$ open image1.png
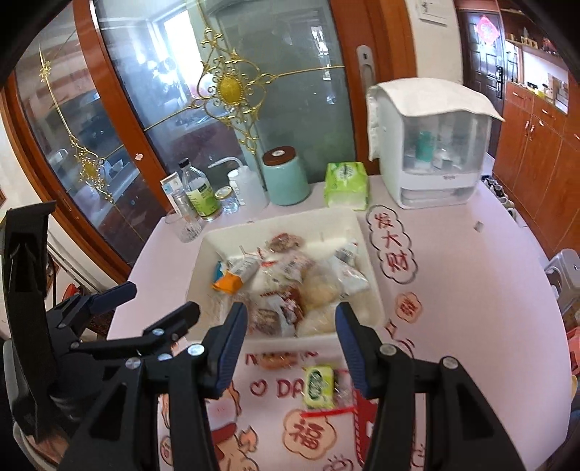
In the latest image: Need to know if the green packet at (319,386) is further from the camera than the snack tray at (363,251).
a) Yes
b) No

b)

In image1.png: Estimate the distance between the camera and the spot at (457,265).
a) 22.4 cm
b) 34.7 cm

b)

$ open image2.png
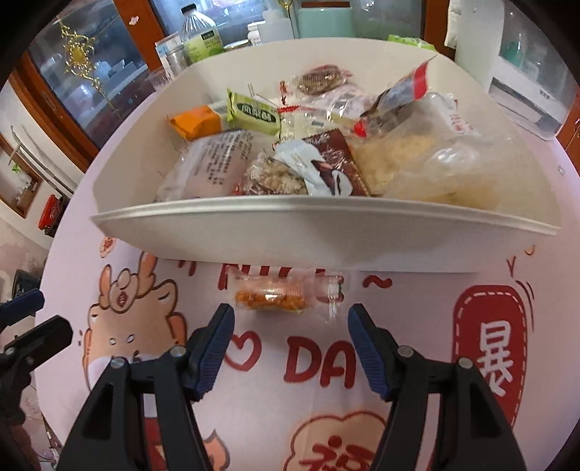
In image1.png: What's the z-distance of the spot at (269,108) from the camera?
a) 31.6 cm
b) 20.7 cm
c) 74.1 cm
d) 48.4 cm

d)

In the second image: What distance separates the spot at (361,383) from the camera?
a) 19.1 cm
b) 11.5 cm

b)

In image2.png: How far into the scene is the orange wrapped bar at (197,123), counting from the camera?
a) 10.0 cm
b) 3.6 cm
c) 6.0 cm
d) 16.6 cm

d)

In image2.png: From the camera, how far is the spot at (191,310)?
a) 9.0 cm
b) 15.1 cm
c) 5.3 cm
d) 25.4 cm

b)

